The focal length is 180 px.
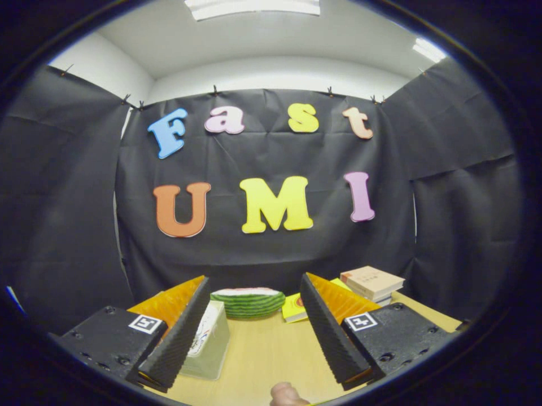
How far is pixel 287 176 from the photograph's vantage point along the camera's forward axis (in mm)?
919

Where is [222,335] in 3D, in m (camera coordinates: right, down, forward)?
(-0.119, 0.417, 0.349)

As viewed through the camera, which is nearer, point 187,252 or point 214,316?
point 214,316

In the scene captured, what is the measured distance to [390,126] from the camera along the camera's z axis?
1.017m

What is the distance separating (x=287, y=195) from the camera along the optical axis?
902 millimetres

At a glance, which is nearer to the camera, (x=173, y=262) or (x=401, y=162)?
(x=173, y=262)

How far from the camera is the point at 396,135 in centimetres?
100.1

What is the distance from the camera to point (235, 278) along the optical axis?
80.3cm

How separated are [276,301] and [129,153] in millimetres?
1239

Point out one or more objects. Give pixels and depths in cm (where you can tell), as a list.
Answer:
- pale wooden table (263,349)
- translucent storage box (209,338): 26.3 cm
- yellow booklet (293,307): 58.0 cm
- person (287,394)

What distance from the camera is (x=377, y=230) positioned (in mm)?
895

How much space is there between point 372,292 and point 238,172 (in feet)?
2.834

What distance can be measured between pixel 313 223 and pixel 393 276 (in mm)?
506

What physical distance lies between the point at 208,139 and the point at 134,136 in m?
0.568

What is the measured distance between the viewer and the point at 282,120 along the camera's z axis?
0.979 meters

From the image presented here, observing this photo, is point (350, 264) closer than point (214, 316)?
No

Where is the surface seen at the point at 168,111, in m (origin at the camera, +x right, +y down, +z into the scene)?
(-0.687, -0.742, 0.954)

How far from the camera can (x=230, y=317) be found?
558 millimetres
